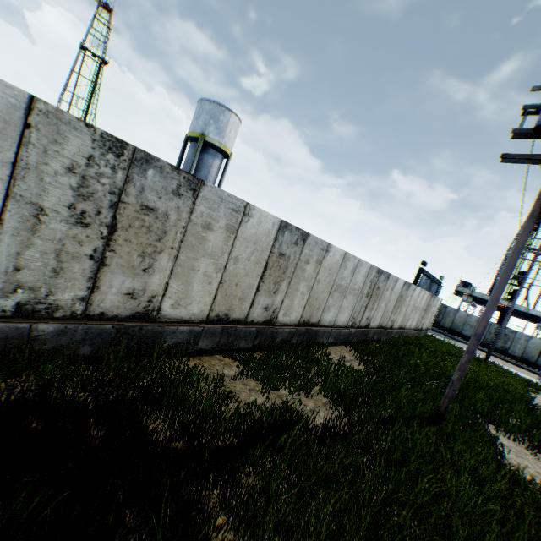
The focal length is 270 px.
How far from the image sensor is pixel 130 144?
4.16m

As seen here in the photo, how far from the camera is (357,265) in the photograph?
417 inches

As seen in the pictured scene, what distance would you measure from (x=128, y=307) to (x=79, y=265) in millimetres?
1102

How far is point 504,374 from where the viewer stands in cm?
1800

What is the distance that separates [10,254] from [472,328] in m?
43.2

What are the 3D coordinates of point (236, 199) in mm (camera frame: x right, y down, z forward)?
(-733, -1512, 5793)

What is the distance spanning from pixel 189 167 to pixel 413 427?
2354 cm

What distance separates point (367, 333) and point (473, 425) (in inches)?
238

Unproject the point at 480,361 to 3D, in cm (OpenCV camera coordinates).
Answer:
(1505, 651, 1938)

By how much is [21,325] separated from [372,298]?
12.1 meters

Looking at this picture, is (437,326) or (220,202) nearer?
(220,202)

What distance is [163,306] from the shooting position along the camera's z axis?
17.8 ft

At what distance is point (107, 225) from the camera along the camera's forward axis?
430 centimetres

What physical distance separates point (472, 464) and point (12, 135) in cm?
948

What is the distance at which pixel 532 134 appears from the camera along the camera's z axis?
23.1ft

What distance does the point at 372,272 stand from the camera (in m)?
11.7

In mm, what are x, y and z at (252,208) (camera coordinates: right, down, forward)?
(-414, -1415, 6160)

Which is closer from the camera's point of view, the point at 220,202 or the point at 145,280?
the point at 145,280

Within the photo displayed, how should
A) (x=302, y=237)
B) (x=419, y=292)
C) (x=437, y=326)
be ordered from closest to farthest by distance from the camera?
(x=302, y=237), (x=419, y=292), (x=437, y=326)

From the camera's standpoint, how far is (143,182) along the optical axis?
4.45 meters

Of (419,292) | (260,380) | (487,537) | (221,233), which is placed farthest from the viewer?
(419,292)

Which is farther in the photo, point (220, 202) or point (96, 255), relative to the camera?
point (220, 202)

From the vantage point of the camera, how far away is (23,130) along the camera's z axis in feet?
11.0
